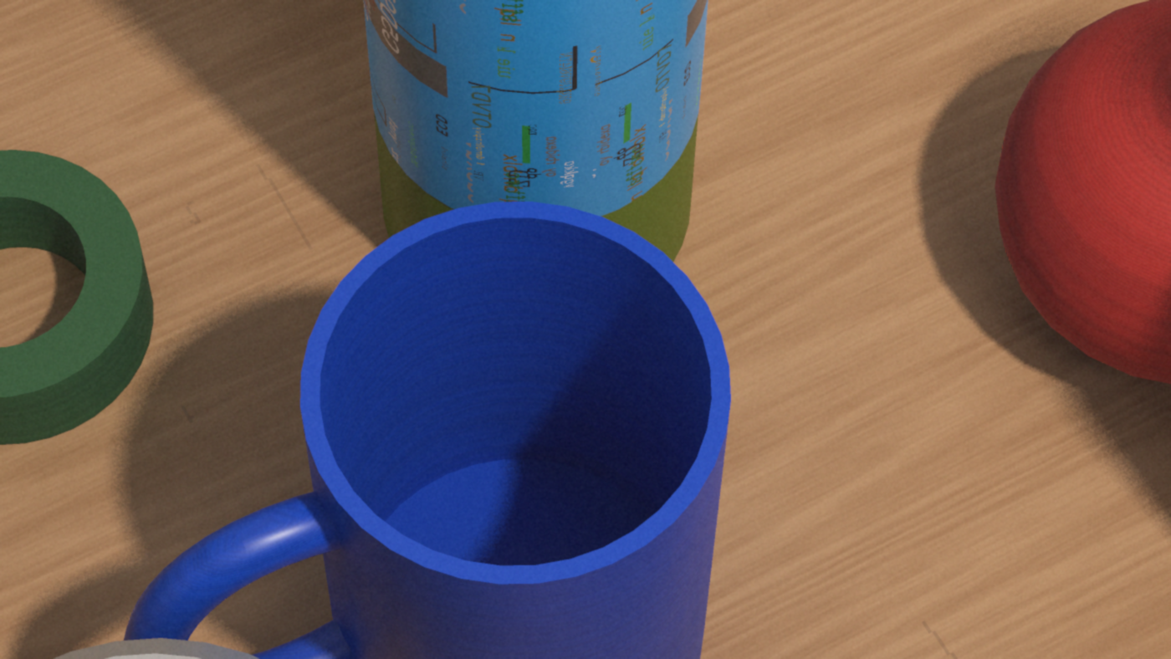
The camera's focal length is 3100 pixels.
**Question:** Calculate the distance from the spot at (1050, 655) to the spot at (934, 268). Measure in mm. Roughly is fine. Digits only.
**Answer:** 82

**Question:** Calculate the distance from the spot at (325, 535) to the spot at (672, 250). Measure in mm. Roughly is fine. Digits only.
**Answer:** 131

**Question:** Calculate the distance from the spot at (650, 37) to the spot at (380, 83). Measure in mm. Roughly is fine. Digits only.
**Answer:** 57

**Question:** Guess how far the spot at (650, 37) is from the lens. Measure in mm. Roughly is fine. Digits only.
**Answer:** 511

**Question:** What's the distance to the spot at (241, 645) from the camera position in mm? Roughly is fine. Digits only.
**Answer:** 557

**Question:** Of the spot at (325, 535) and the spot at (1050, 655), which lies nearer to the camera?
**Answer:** spot at (325, 535)

